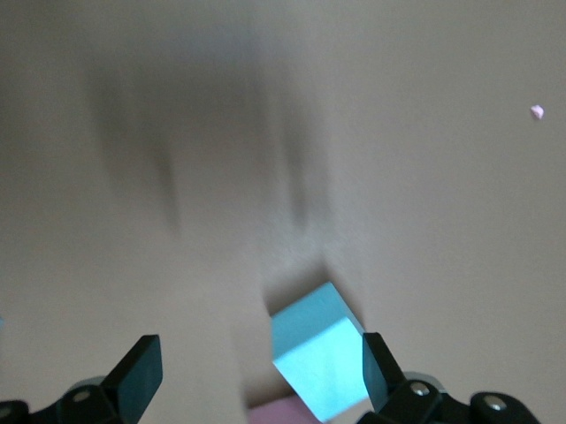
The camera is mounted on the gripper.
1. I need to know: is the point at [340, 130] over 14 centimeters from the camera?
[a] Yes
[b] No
a
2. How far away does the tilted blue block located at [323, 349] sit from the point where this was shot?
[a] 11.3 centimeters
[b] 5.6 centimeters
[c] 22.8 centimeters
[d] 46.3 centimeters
c
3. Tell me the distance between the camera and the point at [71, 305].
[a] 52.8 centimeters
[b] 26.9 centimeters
b
